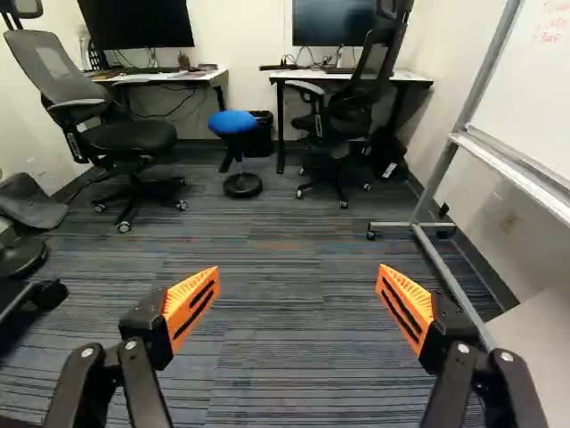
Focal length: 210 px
The blue stool at [233, 123] further away than pixel [505, 286]? Answer: Yes.
Taking depth into account, what's the distance between the blue stool at [233, 123] and pixel [150, 235], in feet? A rough figure will do. Answer: 3
Does pixel [148, 96] appear deeper in the image than pixel [418, 230]? Answer: Yes.
What distance is pixel [243, 200] from the camera at, in feet? A rough figure will do. Answer: 6
Range to pixel [401, 69], in feet? A rough figure will do. Answer: 6
Between pixel [505, 286] and pixel [401, 69], what's the distance, in feet? A rough figure will do. Answer: 6
